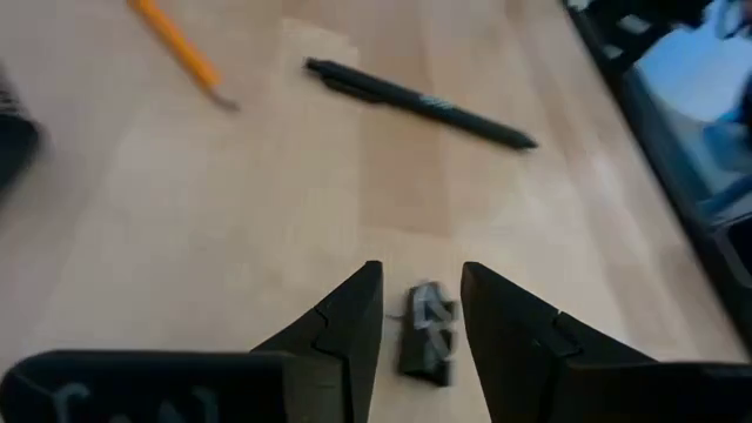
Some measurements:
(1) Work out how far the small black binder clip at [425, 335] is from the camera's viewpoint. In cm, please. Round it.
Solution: 13 cm
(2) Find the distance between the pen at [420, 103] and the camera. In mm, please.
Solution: 209 mm
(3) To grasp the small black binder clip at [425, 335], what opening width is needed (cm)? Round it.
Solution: 2 cm
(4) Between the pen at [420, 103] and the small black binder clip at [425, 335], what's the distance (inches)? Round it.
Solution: 5 in
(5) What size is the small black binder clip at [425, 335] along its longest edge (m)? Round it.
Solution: 0.04 m
